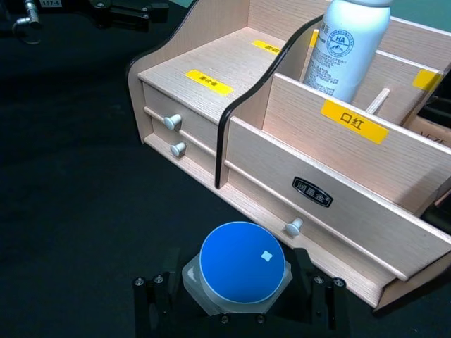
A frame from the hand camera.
Prompt: The blue-lidded jar less wide than 80 millimetres? (yes/no)
Response: yes

Prompt: Give the depth of the blue-lidded jar relative to the camera. Spell it out.
Response: one hundred seventy-one millimetres

Prompt: what's the real distance the blue-lidded jar located at (242, 262) to the curved divider located at (227, 134)
Spell it out.
Response: ninety-nine millimetres

Prompt: Give me the depth of the curved divider. Spell it out.
Response: two hundred twenty-one millimetres

